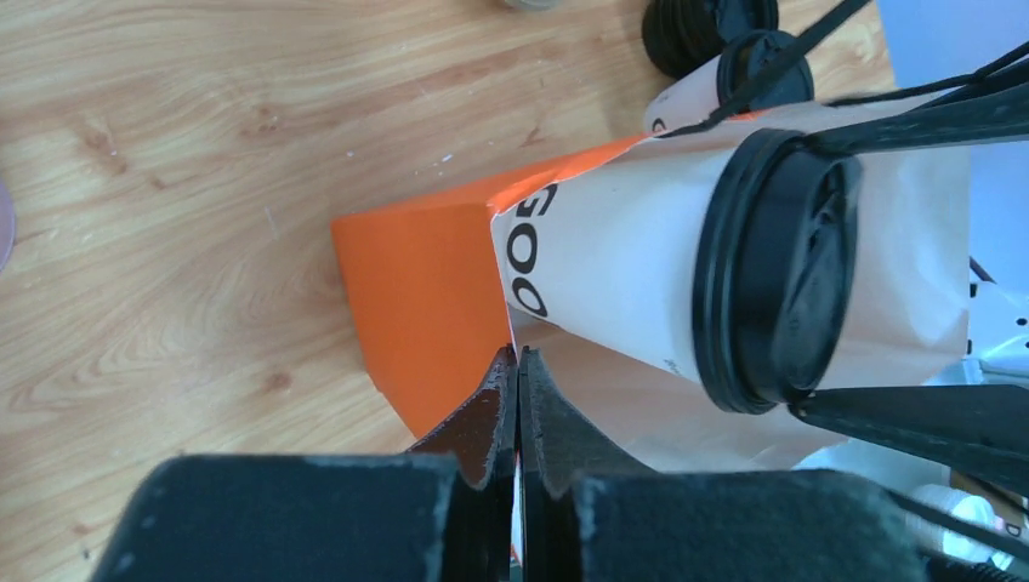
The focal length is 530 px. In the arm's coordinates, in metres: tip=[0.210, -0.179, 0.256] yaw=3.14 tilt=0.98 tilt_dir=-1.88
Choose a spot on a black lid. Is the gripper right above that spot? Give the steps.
Black lid: pixel (777, 251)
Where the gripper would land: (470, 346)
Error right in the picture ~ 0.052 m
Error up in the picture ~ 0.029 m
Picture right, in the arm's axes = (cos(yaw), sin(yaw)) = (cos(3.14), sin(3.14)) = (-1.000, 0.002)
Picture up, in the arm's axes = (-sin(yaw), cos(yaw)) = (-0.002, -1.000)
Move = error right * picture right + error up * picture up = 0.052 * (-1.000, 0.002) + 0.029 * (-0.002, -1.000) = (-0.052, -0.029) m
Target = tip + move = (0.210, -0.179) + (-0.052, -0.029) = (0.158, -0.208) m
Distance to move = sqrt((-0.052)**2 + (-0.029)**2) = 0.060 m
Lined up (within 0.02 m)? 0.060 >= 0.02, so no
